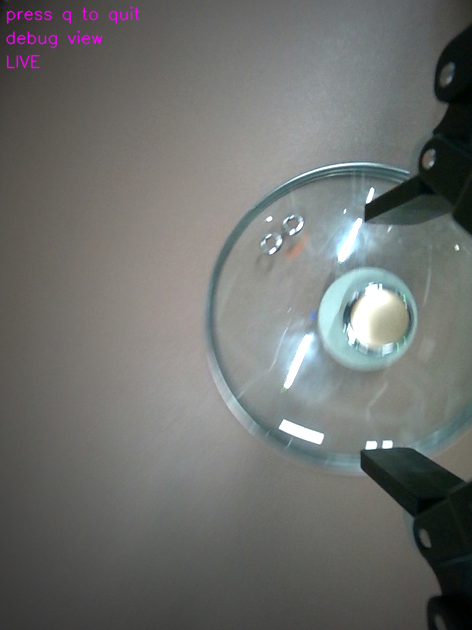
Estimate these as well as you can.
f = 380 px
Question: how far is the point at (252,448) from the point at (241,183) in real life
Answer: About 21 centimeters

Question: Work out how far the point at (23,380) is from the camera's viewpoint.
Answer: About 32 centimeters

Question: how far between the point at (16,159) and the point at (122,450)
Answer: About 26 centimeters

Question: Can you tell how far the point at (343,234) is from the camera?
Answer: About 31 centimeters

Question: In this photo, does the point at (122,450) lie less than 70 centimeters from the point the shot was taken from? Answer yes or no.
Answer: Yes

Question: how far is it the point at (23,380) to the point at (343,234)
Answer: About 29 centimeters

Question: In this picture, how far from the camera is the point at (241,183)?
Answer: About 31 centimeters

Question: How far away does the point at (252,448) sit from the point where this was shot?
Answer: About 31 centimeters

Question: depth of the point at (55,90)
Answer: About 31 centimeters

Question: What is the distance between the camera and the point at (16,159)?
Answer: About 31 centimeters

